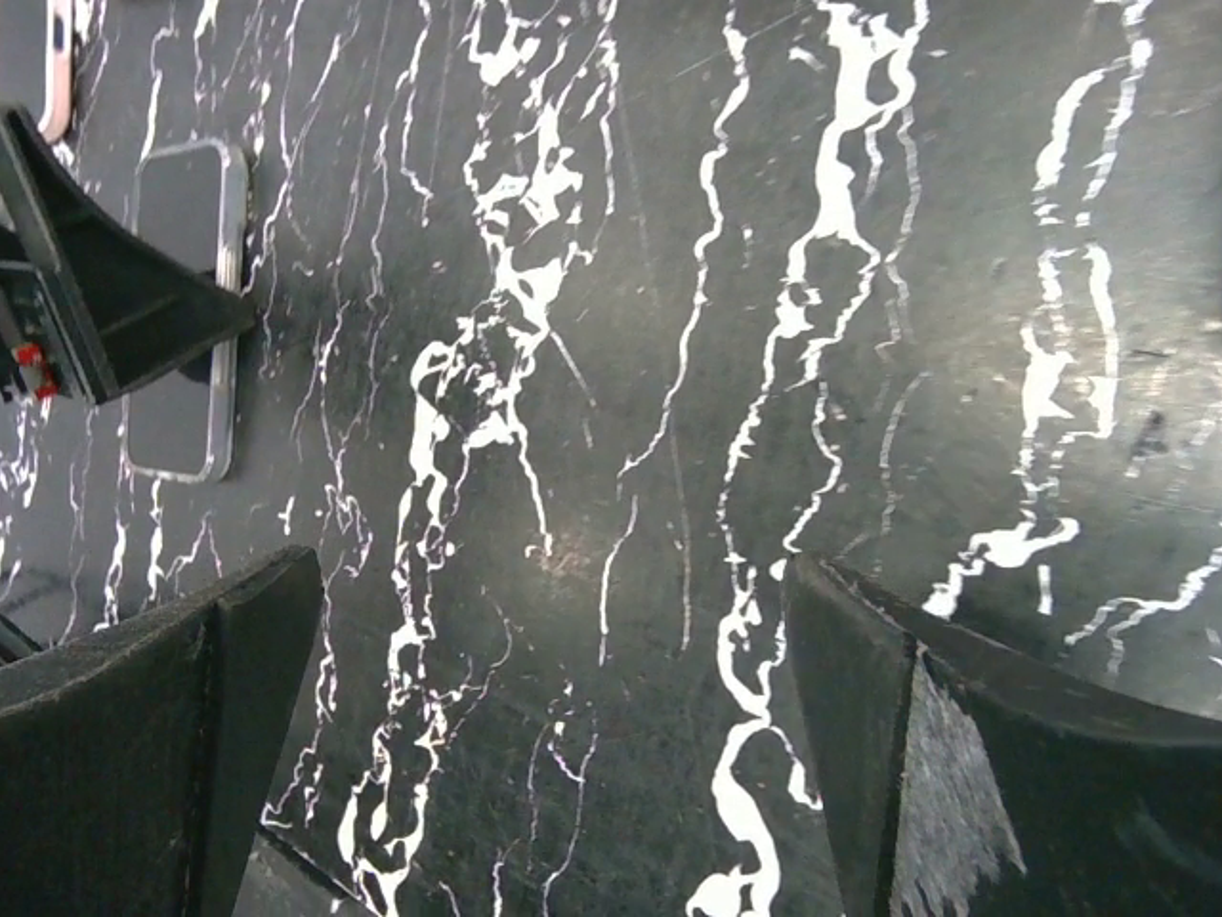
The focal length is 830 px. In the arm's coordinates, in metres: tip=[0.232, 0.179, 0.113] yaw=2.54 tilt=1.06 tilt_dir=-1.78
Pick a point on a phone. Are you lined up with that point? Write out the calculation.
Phone: pixel (191, 176)
Going straight down, the gripper lands at: (760, 548)
Offset right in the image ≈ -0.274 m
Offset up in the image ≈ 0.170 m
Image right, in the arm's axes = (cos(yaw), sin(yaw)) = (cos(2.54), sin(2.54)) = (-0.824, 0.566)
Image up, in the arm's axes = (-sin(yaw), cos(yaw)) = (-0.566, -0.824)
Move = offset right × image right + offset up × image up = -0.274 × (-0.824, 0.566) + 0.170 × (-0.566, -0.824) = (0.130, -0.295) m
Target = tip + move = (0.232, 0.179) + (0.130, -0.295) = (0.362, -0.116) m
Length of the move = √(0.130² + (-0.295)²) = 0.322 m
Lined up (within 0.02 m)? 0.322 ≥ 0.02, so no
